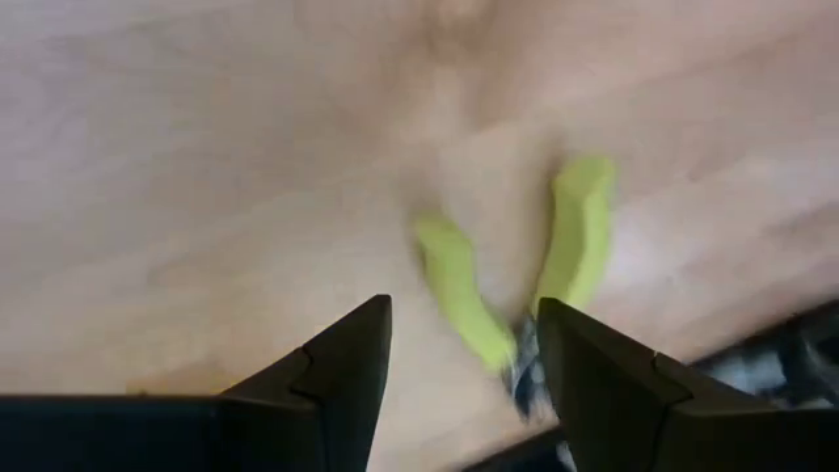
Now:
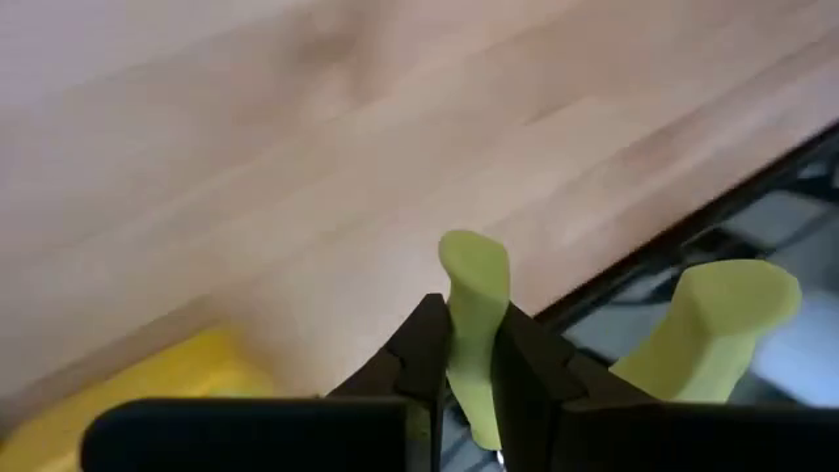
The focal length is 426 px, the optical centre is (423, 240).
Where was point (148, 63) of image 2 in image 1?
out of view
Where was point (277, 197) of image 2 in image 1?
[348, 194]
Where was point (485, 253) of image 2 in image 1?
moved
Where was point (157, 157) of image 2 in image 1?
[190, 122]
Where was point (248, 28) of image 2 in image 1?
out of view
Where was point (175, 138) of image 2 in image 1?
[218, 95]
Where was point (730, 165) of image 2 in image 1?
out of view
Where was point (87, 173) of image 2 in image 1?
[82, 134]
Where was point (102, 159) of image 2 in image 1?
[107, 115]
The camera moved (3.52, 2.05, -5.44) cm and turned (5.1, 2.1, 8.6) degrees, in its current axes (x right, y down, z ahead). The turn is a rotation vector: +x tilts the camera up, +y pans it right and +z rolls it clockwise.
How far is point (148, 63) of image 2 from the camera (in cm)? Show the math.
In image 1: out of view, so can't triangulate
Depth ≈ 14.7 cm
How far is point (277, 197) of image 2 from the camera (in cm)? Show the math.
In image 1: (348, 194)
Lens distortion: small
With the camera's turn undone = (348, 194) rotated by (-5.1, -2.1, -8.6) degrees = (329, 245)
Disparity in x = 329 - 277 = 52 px
Pixels from centre = 329 - 423 = -94 px
Depth = (focal length * move right - pixels from centre * move ahead) / disparity = (426 * 3.52 - (-94) * (-5.44)) / 52 = (1499.52 - 511.36) / 52 = 988.16 / 52 = 19.0 cm
